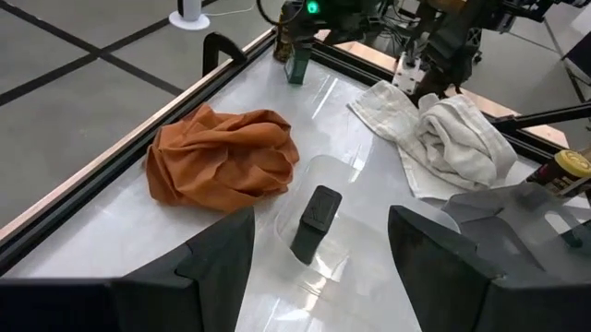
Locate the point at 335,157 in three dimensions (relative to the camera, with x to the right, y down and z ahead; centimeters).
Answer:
(6.4, -1.9, 50.0)

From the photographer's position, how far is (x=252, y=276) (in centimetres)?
34.4

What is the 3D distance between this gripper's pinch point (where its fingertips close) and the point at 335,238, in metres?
0.30

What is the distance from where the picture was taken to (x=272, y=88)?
579 mm

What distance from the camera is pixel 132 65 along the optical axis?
6.108ft

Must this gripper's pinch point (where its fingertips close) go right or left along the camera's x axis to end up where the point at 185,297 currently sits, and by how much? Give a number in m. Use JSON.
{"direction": "left", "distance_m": 0.030}

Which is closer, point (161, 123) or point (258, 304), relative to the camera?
point (258, 304)

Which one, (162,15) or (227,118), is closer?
(227,118)

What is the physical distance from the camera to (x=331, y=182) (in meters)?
0.46

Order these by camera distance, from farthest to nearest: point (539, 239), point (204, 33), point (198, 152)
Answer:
point (204, 33)
point (539, 239)
point (198, 152)

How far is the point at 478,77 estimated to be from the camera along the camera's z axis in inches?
110.27

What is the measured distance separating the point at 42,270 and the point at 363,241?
0.36 meters

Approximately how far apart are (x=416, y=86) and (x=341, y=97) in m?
0.19

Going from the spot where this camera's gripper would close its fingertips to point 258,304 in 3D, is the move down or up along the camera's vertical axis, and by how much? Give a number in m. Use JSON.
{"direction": "down", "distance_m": 0.130}

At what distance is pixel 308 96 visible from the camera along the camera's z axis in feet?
1.94

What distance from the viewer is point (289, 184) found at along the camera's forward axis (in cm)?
43.9

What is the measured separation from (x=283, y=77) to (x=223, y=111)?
16.9 cm

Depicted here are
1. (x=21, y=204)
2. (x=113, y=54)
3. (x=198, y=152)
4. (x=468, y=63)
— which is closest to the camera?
(x=198, y=152)

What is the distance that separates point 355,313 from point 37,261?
0.34m

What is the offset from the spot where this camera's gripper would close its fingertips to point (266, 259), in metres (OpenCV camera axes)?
(-0.048, 0.091, 0.251)

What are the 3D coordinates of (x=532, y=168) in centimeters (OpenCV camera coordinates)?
(48.3, -0.1, 60.8)

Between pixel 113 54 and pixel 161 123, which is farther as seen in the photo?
pixel 113 54

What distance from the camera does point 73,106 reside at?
155.1 centimetres

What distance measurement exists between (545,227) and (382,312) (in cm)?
29.9

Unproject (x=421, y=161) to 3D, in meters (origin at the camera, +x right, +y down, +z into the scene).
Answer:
(0.218, -0.012, 0.524)

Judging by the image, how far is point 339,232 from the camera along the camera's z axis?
16.02 inches

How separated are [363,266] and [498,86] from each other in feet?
10.27
